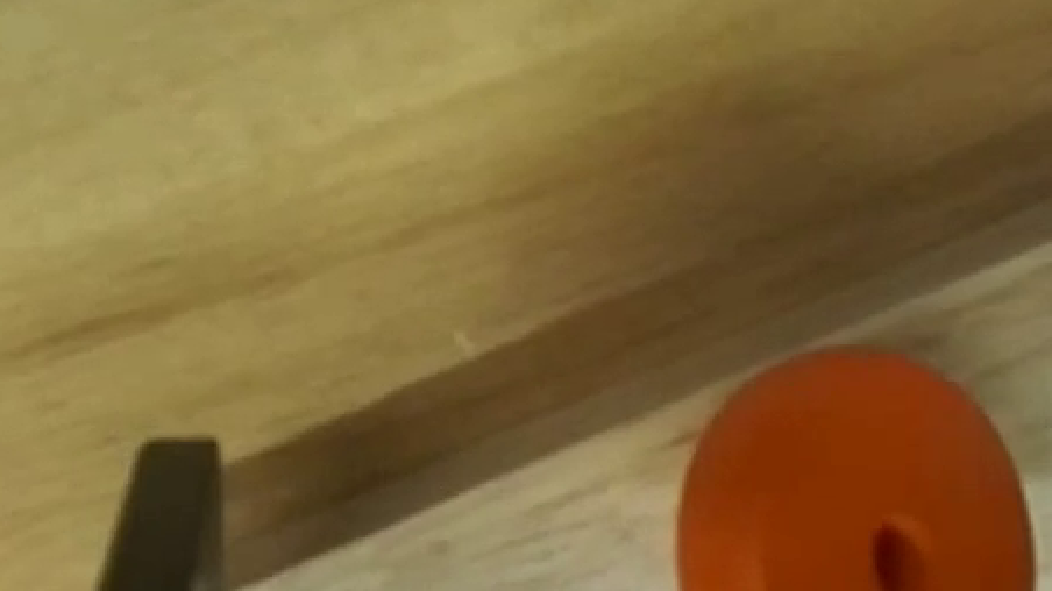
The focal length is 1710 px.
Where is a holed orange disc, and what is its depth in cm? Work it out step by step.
Pixel: (859, 580)
Endpoints: (678, 561), (1032, 561)
Span in the image = 1032 − 678 = 354 px
Actual span ≈ 3.0 cm
Depth = focal length × actual span / span in the image = 1710 × 3.0 / 354 = 14.5 cm
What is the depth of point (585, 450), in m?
0.173
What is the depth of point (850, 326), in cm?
17.3
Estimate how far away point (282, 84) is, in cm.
17.3
